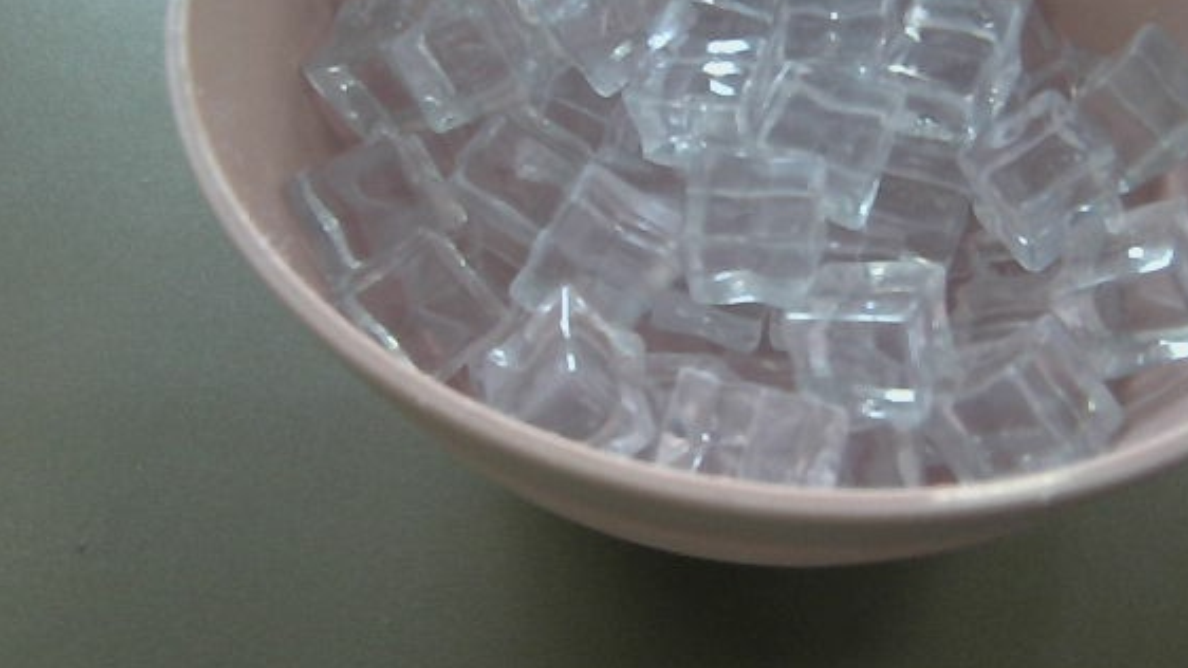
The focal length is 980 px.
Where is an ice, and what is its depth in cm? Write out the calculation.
Location: (726, 428)
Opposite edges: (665, 414), (839, 449)
Size in the image = √((839 − 665)² + (449 − 414)²) = 177 px
Physical size ≈ 2.9 cm
Distance = focal length × physical size ÷ size in the image = 980 × 2.9 ÷ 177 = 16.1 cm
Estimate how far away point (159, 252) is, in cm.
25.0
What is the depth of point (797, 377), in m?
0.170
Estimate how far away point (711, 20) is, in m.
0.209
